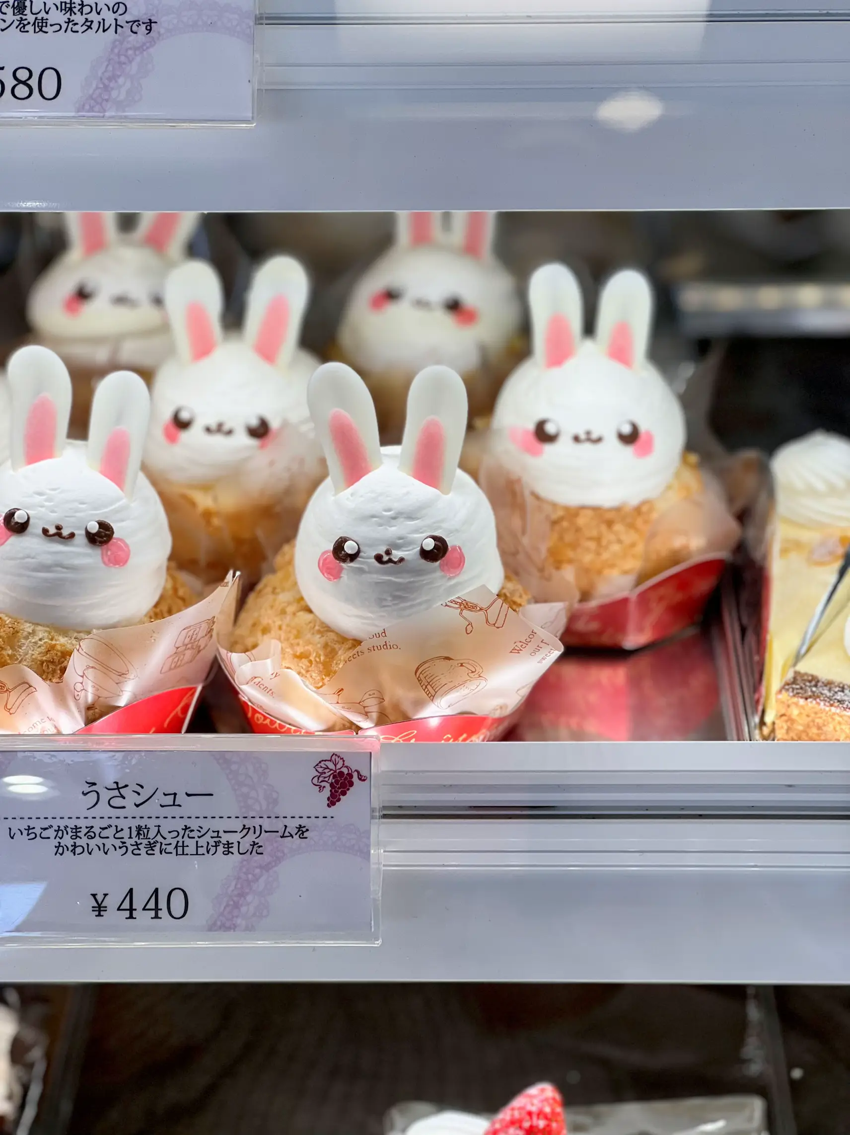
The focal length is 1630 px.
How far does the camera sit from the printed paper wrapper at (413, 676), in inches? roughly 17.4 in
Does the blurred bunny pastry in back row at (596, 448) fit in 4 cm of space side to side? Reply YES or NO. NO
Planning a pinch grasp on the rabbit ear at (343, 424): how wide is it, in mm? roughly 16 mm
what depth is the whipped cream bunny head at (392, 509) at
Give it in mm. roughly 453 mm
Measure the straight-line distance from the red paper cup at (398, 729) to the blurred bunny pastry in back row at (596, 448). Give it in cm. roughly 13.2 cm
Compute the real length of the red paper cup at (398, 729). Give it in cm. roughly 7.6 cm
